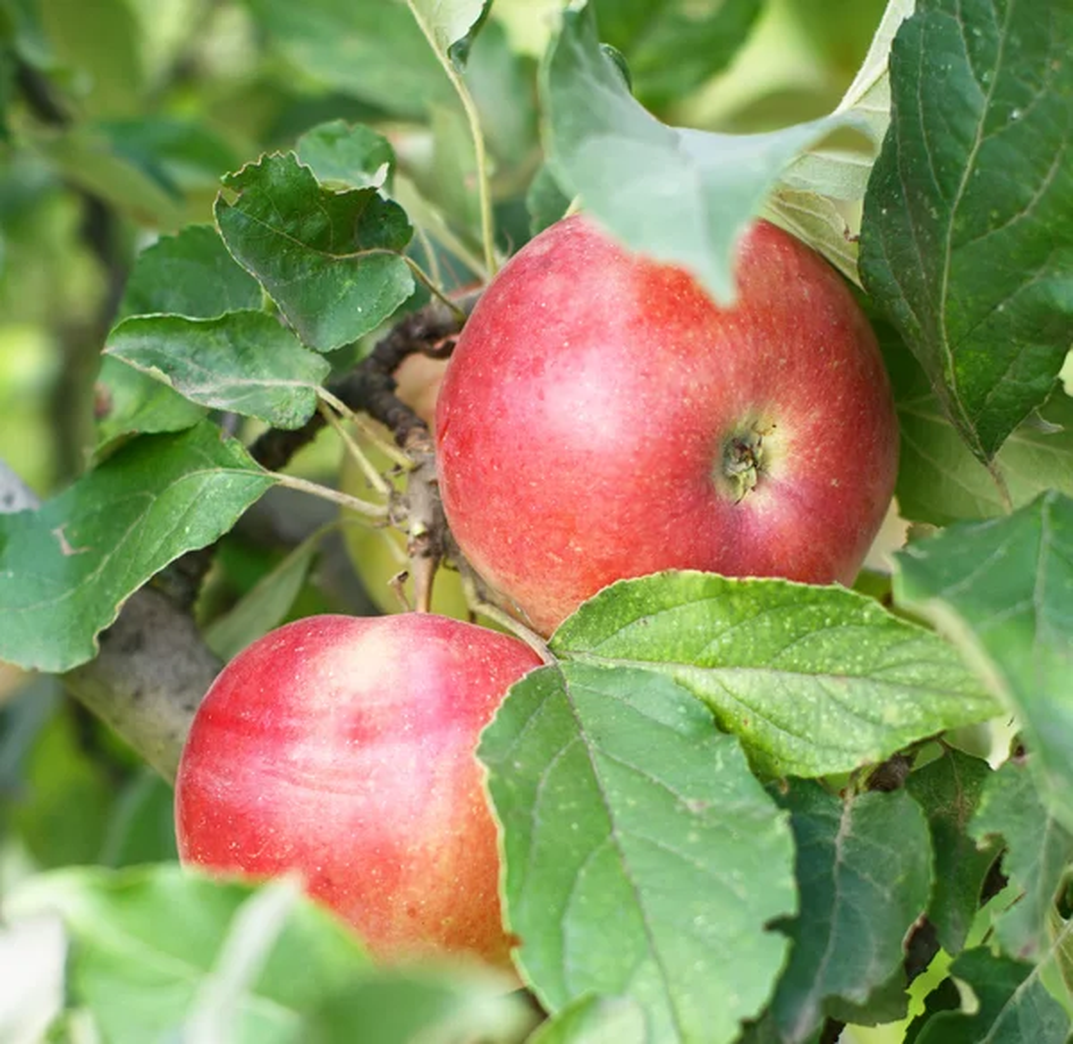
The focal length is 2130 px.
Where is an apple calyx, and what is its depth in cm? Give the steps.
Pixel: (744, 462)
Endpoints: (735, 503), (751, 428)
Size in pixels = √((751 − 735)² + (503 − 428)²) = 77 px
True size ≈ 1.3 cm
Depth = focal length × true size ÷ size in pixels = 2130 × 1.3 ÷ 77 = 36.0 cm
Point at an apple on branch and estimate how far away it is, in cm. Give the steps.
Pixel: (662, 420)
Endpoints: (437, 435), (891, 410)
Size in pixels = √((891 − 437)² + (435 − 410)²) = 455 px
True size ≈ 7.6 cm
Depth = focal length × true size ÷ size in pixels = 2130 × 7.6 ÷ 455 = 35.6 cm
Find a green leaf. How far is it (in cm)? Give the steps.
Pixel: (784, 665)
Endpoints: (573, 615), (991, 715)
Size in pixels = √((991 − 573)² + (715 − 615)²) = 430 px
True size ≈ 6.8 cm
Depth = focal length × true size ÷ size in pixels = 2130 × 6.8 ÷ 430 = 33.7 cm
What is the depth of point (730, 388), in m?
0.351
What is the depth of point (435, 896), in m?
0.339
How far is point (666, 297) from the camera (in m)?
0.349
